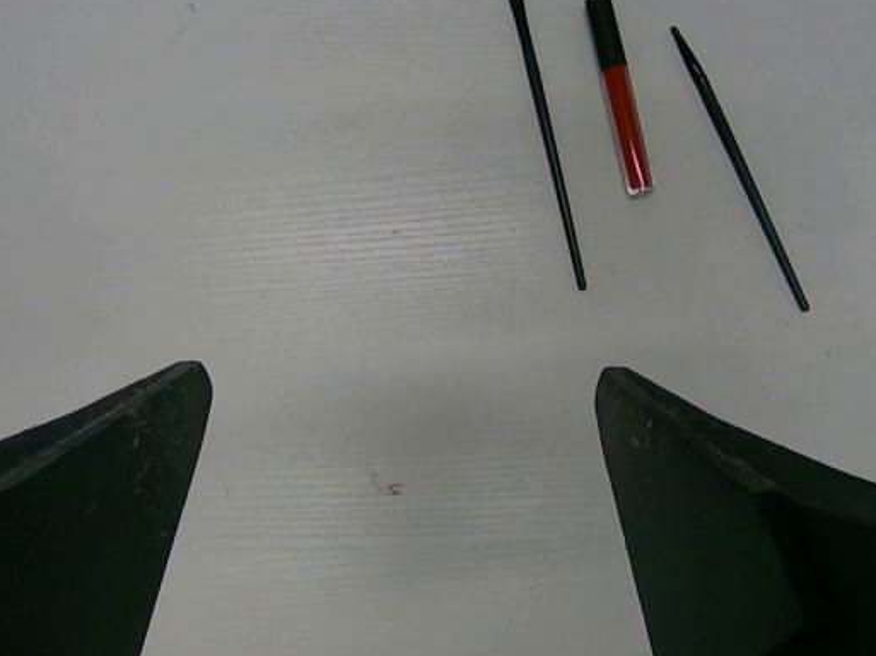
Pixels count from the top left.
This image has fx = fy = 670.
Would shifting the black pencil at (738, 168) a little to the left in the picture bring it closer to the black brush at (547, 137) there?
yes
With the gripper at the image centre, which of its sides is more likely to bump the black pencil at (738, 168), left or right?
right
